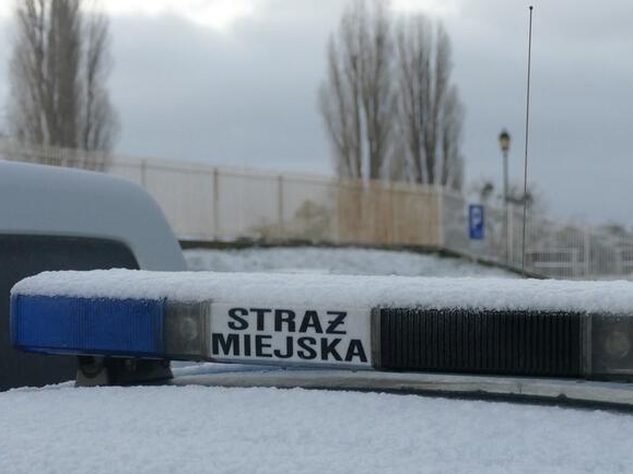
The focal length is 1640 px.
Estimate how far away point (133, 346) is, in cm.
203.9
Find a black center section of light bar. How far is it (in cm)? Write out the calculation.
Position in the image: (481, 342)
Edge pixels: (381, 340), (579, 346)
Size in pixels = sqrt((579 - 381)**2 + (346 - 340)**2) = 198 px
Real size ~ 24.1 cm
Distance = focal length * real size / size in pixels = 1640 * 24.1 / 198 = 199.6 cm
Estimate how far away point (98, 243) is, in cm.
229.9
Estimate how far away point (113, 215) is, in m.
2.311
